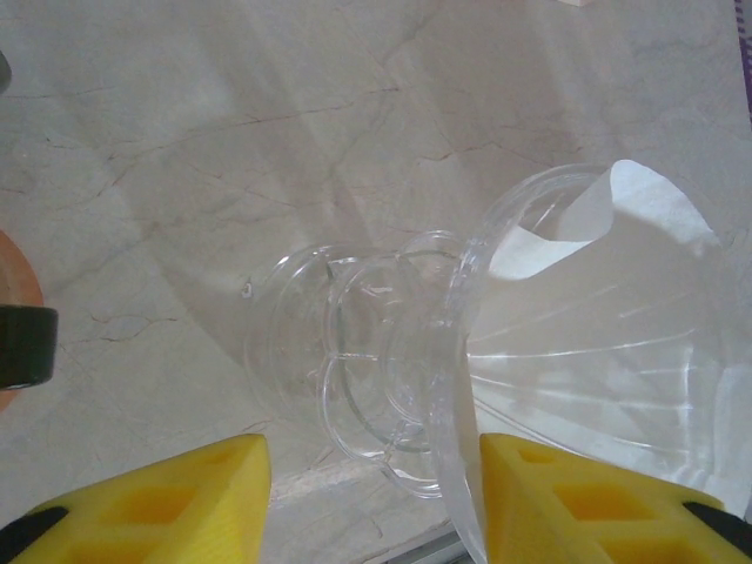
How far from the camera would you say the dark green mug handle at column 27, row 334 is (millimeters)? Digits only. 75
